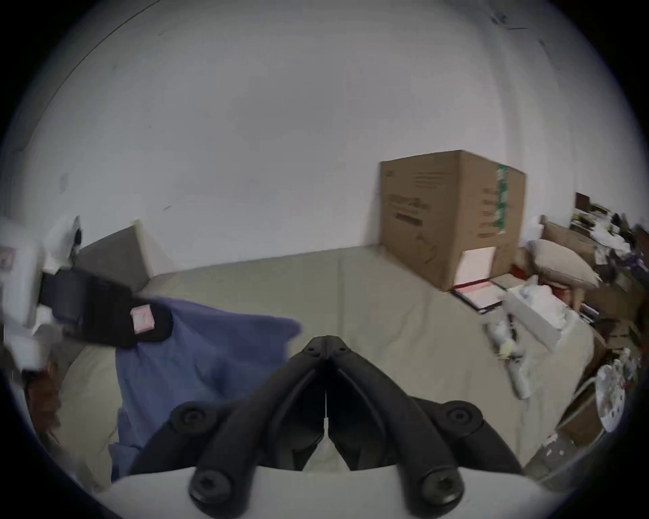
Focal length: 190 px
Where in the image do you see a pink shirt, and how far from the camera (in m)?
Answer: I don't see a pink shirt.
Where in the image do you see a large cardboard box, and how far from the camera (in m)?
Answer: (449, 218), 0.55 meters
